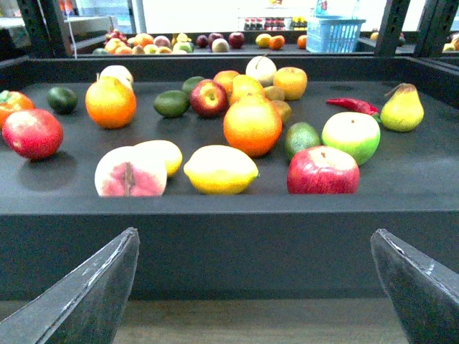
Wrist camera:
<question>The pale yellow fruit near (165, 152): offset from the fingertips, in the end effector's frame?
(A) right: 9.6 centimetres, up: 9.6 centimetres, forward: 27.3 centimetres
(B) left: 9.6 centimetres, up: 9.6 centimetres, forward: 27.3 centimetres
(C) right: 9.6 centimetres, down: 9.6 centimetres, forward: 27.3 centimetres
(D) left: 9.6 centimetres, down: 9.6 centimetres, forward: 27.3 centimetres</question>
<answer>(D)</answer>
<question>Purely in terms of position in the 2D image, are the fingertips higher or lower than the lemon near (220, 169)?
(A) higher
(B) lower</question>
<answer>(B)</answer>
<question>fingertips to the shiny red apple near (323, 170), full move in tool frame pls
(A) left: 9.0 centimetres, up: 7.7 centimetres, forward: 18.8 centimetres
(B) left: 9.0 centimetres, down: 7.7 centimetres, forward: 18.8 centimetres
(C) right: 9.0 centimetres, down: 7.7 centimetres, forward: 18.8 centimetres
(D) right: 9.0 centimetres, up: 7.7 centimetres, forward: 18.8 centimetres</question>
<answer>(C)</answer>
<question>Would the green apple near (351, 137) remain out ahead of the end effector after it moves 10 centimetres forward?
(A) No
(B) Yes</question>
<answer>(B)</answer>
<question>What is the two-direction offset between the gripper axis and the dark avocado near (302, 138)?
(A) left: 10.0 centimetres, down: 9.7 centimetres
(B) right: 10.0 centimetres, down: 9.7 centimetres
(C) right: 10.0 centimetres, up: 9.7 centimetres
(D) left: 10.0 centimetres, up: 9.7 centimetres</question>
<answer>(B)</answer>
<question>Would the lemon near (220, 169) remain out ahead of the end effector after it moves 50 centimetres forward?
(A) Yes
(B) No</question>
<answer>(B)</answer>
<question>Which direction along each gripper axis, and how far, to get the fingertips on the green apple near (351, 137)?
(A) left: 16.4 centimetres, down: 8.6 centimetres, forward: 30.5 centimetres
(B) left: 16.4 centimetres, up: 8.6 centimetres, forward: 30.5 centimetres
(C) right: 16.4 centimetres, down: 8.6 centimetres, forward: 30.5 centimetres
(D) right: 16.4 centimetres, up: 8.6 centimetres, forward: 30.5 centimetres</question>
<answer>(C)</answer>
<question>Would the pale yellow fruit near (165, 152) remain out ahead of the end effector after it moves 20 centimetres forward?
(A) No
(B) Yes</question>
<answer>(B)</answer>
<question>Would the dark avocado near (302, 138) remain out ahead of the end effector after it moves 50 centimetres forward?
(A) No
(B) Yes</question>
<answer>(A)</answer>
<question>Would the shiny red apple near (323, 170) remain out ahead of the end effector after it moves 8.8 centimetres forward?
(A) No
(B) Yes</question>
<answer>(B)</answer>
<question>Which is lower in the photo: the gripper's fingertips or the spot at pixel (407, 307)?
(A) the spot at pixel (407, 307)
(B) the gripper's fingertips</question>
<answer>(A)</answer>
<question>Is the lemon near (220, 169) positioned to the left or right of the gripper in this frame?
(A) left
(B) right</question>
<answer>(A)</answer>
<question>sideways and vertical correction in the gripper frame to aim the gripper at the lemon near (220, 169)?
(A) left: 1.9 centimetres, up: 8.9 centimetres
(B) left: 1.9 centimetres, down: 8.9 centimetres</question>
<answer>(B)</answer>
